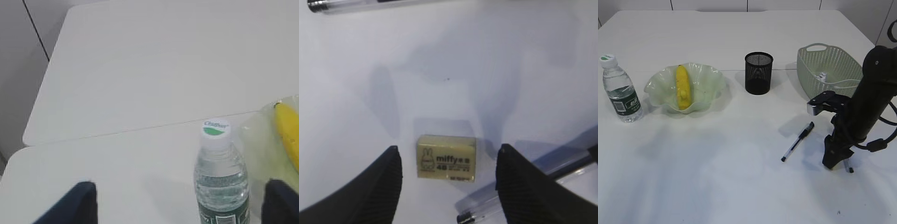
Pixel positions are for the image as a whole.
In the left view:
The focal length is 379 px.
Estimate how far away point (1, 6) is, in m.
1.10
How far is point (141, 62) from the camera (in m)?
0.80
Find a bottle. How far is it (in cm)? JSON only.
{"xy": [222, 193], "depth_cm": 38.9}
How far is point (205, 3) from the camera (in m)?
0.96
